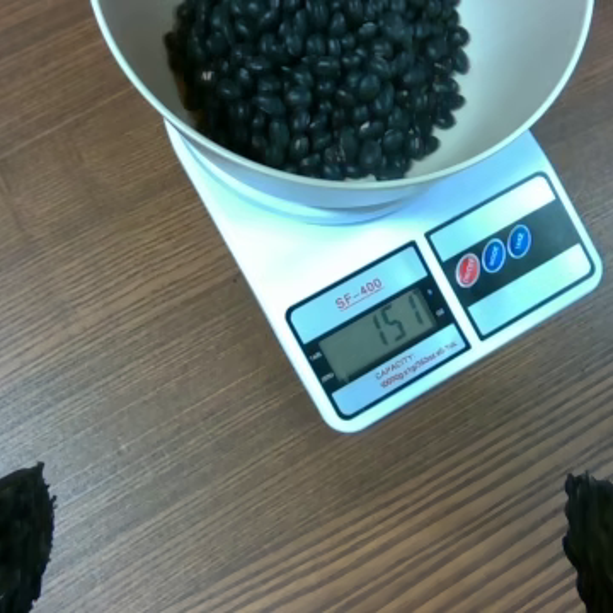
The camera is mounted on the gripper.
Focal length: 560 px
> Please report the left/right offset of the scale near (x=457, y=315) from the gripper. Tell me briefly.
Should be 61 millimetres right.
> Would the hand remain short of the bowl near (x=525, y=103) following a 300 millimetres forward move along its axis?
No
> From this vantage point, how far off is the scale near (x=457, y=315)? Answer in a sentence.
The depth is 251 millimetres.
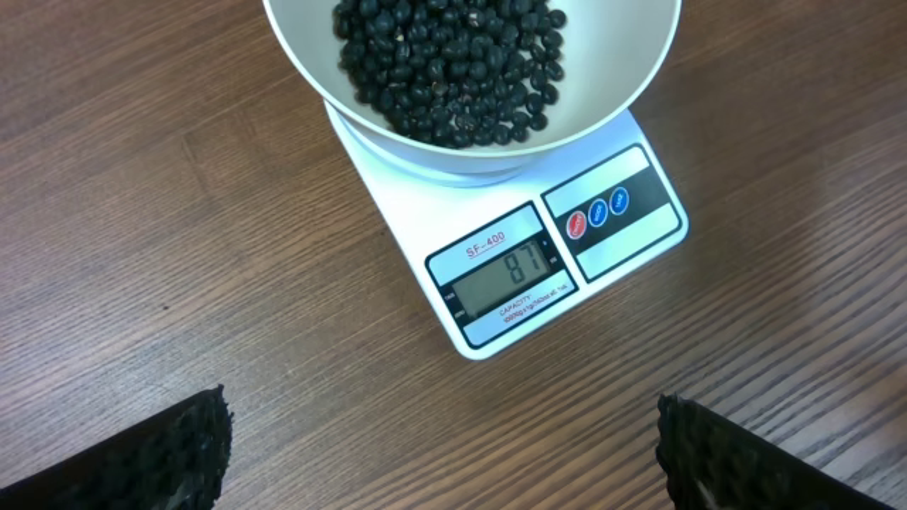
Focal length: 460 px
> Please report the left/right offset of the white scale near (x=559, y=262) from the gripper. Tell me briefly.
Should be 57 millimetres right.
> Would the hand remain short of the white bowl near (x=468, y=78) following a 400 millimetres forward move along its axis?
No
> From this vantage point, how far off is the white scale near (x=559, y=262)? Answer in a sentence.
The depth is 251 millimetres.
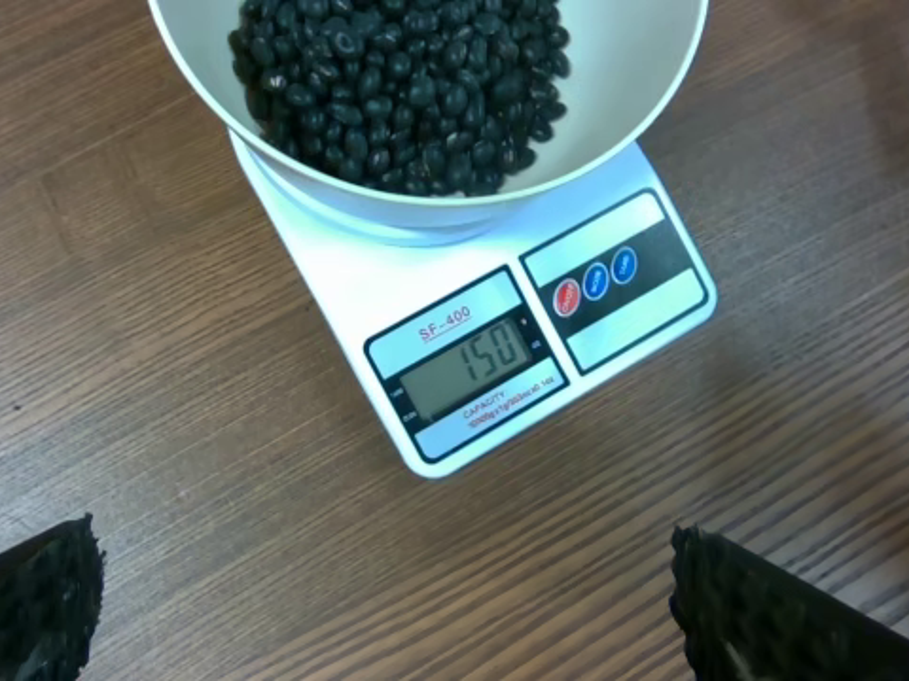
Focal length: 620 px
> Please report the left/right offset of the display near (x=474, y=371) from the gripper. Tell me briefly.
Should be 29 millimetres right.
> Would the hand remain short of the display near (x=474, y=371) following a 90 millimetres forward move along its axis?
Yes
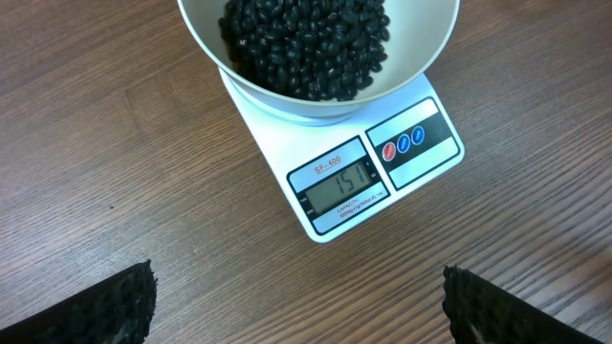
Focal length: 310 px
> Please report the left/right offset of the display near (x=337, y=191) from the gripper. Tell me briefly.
Should be 24 millimetres right.
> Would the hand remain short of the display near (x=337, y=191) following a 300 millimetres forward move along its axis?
No
